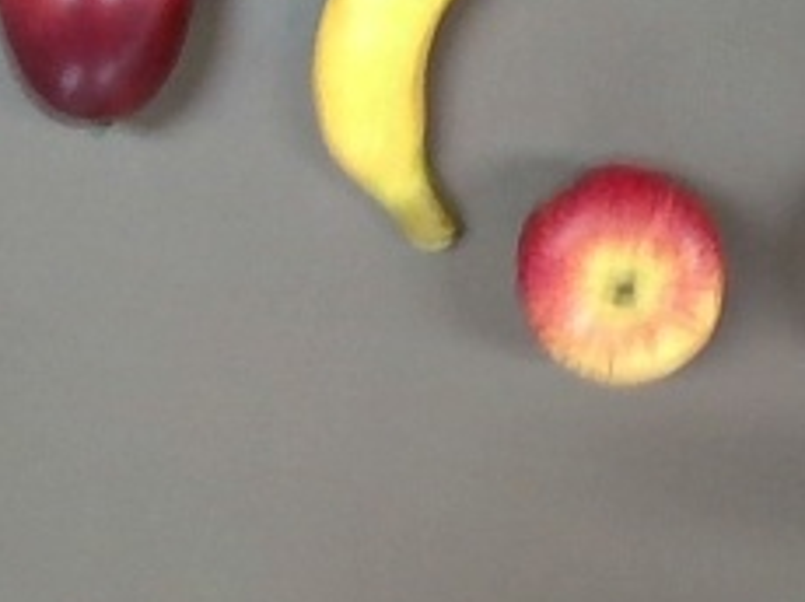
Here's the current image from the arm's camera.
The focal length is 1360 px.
Question: Suppose the lens faces south horizontally: is the apple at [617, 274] more to the east or west of the image centre?
Answer: West.

Question: To group a napkin with the apple, which side of the photo, left or right, should it be placed on?
Answer: Right.

